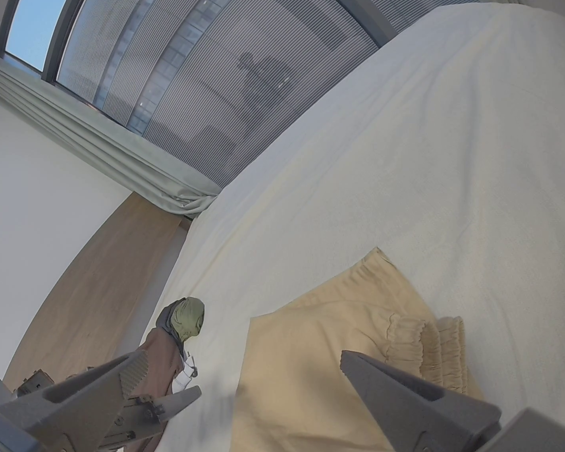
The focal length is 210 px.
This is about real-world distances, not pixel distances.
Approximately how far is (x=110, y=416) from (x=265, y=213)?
0.515 metres

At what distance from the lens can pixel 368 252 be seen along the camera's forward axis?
248 millimetres

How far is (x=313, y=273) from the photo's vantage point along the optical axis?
0.295 m

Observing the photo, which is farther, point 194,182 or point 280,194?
point 194,182

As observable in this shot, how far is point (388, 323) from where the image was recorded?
138mm

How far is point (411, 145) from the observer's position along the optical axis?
0.299 meters

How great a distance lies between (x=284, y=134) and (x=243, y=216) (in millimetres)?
548

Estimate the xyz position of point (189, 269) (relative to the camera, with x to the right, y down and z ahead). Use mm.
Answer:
(-357, 166, 735)

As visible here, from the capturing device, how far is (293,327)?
0.691 feet

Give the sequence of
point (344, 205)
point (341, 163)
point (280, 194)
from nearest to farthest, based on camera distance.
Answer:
point (344, 205)
point (341, 163)
point (280, 194)

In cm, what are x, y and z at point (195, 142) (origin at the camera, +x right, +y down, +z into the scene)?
(-52.3, -53.1, 117.7)

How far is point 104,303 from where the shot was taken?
682 millimetres

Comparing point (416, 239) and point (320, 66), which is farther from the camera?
point (320, 66)

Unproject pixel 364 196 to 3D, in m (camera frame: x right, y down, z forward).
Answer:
(0.125, -0.045, 0.312)

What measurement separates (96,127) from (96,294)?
974 mm

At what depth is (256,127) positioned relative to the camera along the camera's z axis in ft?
3.801

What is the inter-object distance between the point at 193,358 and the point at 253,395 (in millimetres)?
260

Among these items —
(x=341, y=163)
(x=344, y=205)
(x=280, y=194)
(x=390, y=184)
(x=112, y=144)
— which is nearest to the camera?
(x=390, y=184)

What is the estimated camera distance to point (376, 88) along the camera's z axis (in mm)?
521

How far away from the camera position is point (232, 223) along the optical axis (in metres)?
0.700

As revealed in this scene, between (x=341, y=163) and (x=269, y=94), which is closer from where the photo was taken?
(x=341, y=163)

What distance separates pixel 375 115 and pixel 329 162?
15.5cm

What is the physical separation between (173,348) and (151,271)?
0.707m
